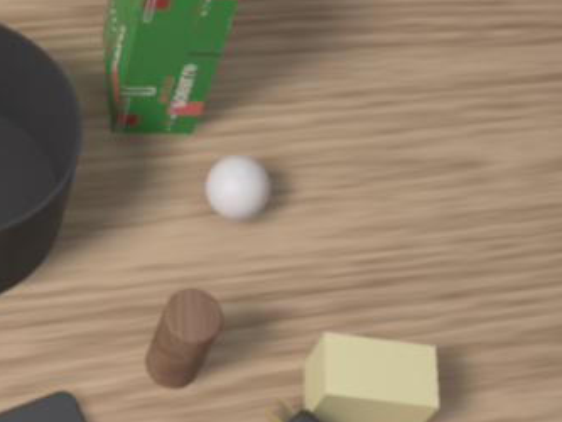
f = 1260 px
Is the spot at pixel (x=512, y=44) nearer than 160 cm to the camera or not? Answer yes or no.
yes
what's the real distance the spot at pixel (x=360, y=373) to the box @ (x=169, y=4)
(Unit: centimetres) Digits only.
26.3
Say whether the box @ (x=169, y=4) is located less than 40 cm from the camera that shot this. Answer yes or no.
no
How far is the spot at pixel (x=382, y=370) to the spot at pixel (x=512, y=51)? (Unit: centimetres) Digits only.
35.8
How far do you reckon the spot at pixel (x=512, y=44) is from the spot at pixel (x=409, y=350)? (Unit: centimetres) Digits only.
34.2
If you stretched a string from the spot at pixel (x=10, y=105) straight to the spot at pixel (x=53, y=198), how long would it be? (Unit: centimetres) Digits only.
14.2
